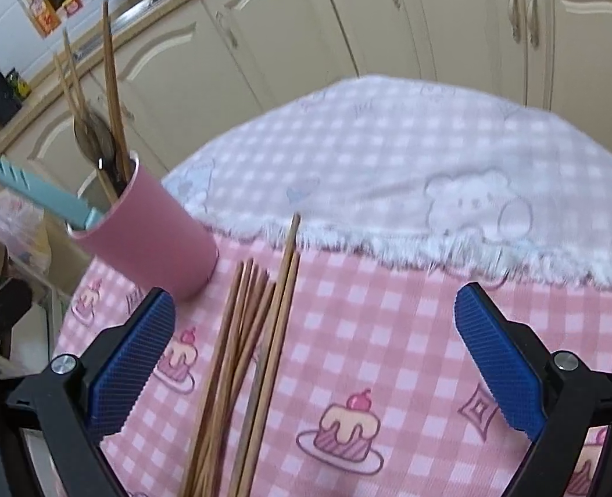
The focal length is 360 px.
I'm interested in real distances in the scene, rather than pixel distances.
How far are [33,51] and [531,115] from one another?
180.6 centimetres

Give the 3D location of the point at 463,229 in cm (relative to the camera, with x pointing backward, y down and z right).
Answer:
(-22.8, -1.1, 10.7)

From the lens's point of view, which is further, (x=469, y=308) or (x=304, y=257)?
(x=304, y=257)

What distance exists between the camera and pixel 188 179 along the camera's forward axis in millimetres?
388

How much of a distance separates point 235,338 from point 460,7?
84.5 centimetres

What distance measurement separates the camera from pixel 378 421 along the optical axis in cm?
19.1

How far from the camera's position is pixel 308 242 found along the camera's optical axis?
0.278 meters

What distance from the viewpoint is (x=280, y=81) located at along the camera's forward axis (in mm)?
1233

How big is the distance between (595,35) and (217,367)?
749 mm

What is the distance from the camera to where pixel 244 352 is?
245mm

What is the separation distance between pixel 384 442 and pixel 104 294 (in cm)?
30.6

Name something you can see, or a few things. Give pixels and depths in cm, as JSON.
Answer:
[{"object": "loose chopsticks", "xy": [260, 374], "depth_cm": 23.1}]

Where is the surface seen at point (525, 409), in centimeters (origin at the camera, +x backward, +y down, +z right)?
(-6.7, 4.1, 5.0)

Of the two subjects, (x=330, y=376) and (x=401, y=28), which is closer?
(x=330, y=376)

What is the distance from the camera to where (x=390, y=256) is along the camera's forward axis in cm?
23.9

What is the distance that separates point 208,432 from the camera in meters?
0.221

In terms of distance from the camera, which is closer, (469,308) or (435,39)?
(469,308)

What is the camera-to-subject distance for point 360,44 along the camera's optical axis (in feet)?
3.842
